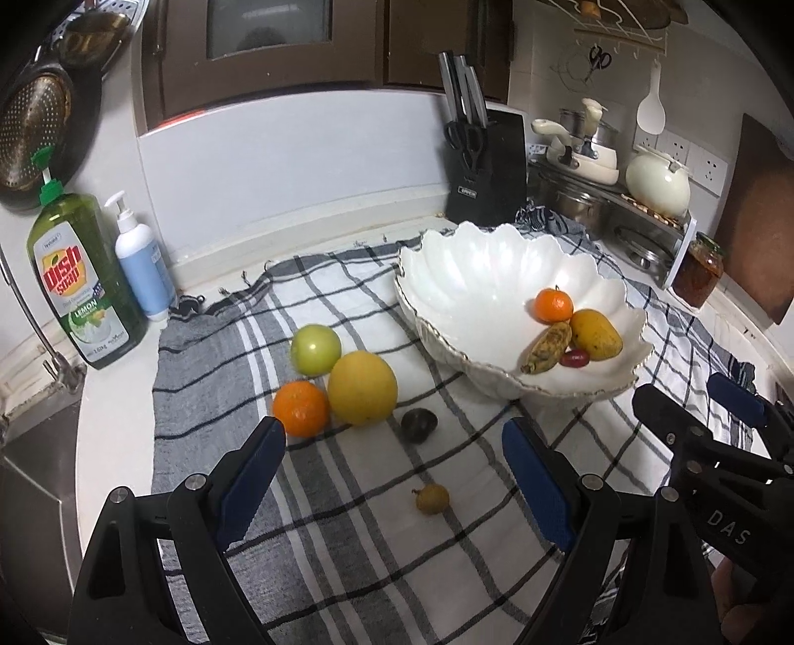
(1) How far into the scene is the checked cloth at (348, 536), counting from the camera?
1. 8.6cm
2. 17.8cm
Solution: 2
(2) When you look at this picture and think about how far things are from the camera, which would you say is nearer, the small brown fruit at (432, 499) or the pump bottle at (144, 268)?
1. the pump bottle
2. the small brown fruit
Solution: 2
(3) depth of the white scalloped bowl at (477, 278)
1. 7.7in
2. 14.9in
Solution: 2
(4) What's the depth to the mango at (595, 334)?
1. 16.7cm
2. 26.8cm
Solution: 2
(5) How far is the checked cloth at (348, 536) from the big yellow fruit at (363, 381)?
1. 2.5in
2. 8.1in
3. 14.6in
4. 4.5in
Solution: 4
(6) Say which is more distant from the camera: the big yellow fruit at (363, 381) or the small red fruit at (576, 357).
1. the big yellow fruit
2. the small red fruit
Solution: 2
